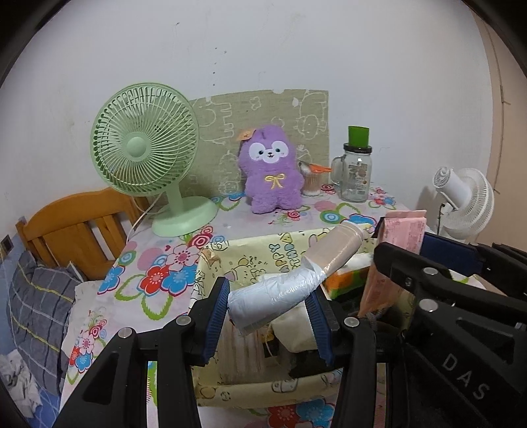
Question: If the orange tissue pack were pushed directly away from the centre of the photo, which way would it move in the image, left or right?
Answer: Right.

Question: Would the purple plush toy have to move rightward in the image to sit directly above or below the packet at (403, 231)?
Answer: Yes.

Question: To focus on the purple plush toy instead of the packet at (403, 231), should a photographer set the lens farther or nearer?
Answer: Farther.

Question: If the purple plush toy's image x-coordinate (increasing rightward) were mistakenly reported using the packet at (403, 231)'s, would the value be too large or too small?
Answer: Too large.

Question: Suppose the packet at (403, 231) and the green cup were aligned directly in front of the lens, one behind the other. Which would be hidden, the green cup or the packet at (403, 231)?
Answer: The green cup.

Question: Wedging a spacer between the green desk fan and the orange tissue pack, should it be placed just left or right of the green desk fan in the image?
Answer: Right.

